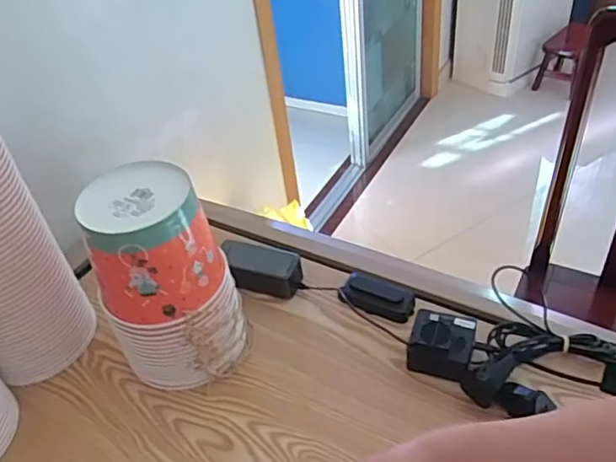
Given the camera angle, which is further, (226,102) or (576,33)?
(576,33)

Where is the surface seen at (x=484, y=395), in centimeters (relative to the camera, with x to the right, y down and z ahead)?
(21.5, 20.1, 70.5)

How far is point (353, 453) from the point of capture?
2.206ft

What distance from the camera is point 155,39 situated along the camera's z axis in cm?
148.8

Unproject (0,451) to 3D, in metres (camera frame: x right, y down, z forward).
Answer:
(-0.375, 0.269, 0.704)

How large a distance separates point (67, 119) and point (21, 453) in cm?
118.7

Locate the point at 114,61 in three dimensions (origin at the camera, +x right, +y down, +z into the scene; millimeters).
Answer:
(-526, -461, 1568)

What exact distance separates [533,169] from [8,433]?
6.767 feet

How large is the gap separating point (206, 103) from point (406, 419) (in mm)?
1152

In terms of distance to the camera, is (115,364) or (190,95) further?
(190,95)

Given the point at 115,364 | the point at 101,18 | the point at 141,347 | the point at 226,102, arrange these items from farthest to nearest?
the point at 226,102, the point at 101,18, the point at 115,364, the point at 141,347

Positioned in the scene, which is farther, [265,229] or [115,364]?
[265,229]

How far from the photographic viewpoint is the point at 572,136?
1.182m

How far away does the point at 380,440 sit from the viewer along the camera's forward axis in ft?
2.238

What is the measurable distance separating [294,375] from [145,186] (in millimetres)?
307

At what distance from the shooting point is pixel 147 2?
4.650 ft

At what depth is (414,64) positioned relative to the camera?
8.650 feet

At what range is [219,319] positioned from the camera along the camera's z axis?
0.717 metres

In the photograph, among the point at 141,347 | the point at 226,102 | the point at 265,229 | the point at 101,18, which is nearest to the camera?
the point at 141,347

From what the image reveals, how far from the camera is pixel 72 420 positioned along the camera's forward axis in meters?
0.738

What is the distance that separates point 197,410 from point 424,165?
5.805 feet

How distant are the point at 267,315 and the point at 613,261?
838mm

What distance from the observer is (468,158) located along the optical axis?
2353 millimetres
